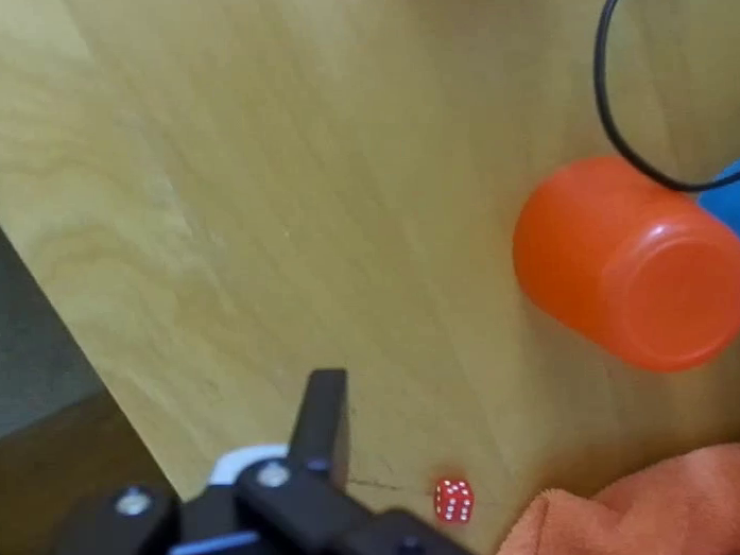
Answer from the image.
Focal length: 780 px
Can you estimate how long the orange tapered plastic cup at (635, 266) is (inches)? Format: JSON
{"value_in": 4.0}
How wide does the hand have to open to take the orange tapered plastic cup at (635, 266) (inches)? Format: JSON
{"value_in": 2.4}
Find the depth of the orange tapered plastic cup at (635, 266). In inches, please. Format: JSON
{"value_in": 10.4}
